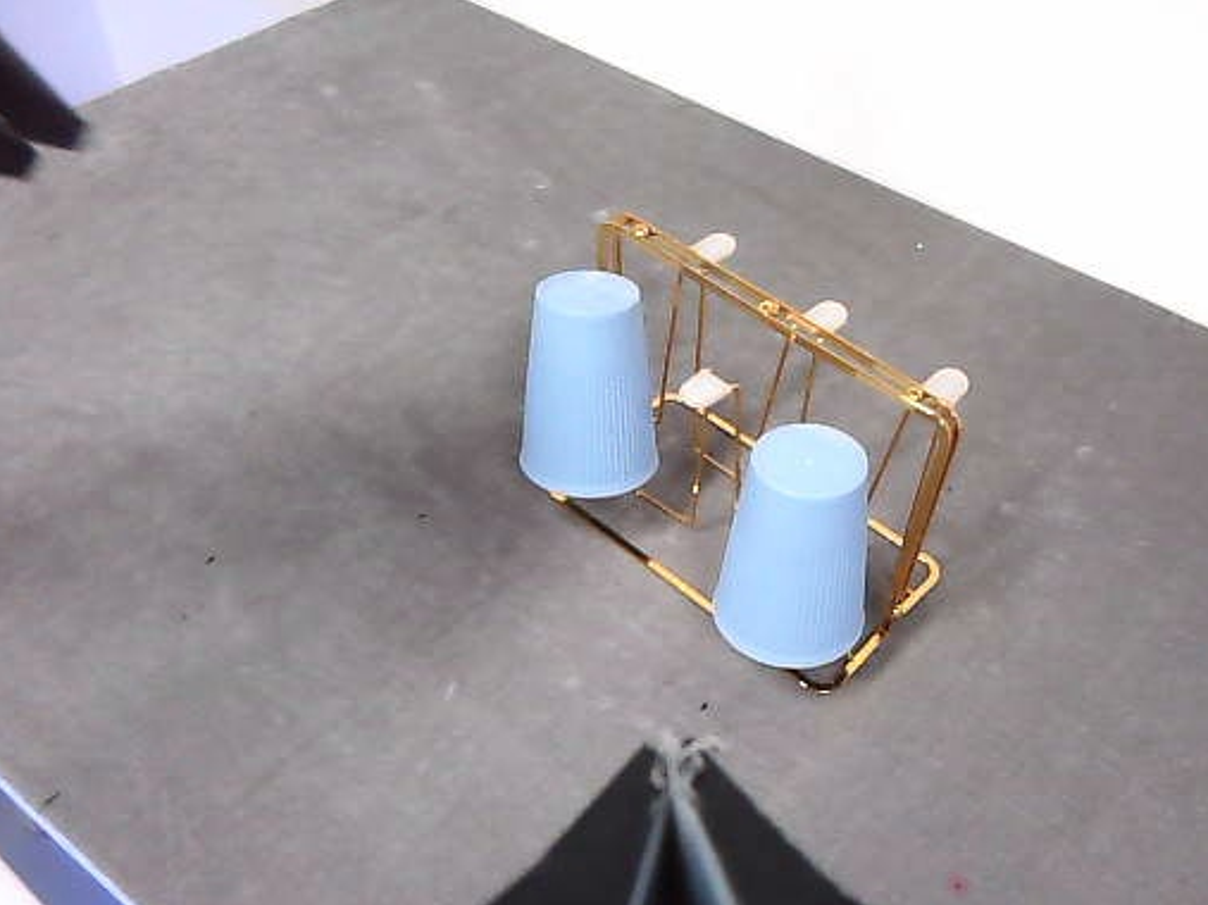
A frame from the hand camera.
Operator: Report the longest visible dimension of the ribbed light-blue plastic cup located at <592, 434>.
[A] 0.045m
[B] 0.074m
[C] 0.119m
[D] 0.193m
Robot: [C] 0.119m
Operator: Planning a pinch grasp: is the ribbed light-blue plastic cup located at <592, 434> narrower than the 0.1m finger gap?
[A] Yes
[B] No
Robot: [A] Yes
